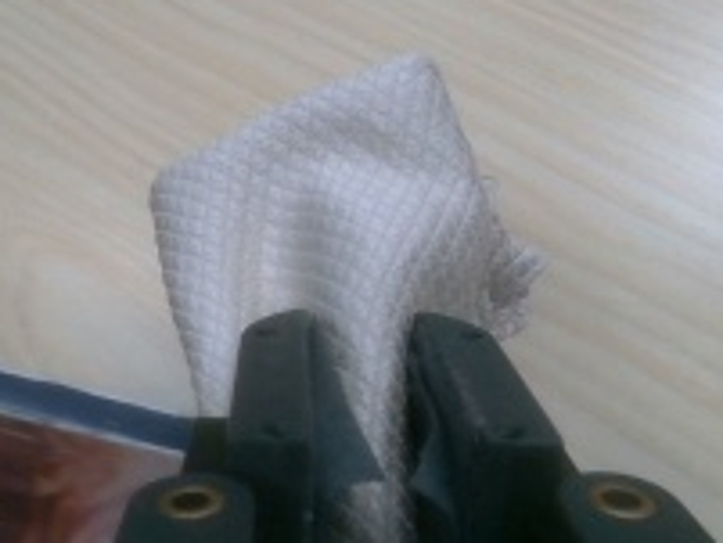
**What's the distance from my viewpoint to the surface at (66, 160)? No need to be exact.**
9 in

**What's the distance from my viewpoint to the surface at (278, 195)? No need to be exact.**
5 in

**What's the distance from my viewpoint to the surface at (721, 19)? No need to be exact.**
10 in

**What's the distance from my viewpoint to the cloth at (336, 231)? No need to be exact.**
5 in

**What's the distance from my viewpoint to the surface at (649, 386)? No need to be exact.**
7 in

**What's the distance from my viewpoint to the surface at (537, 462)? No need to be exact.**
3 in

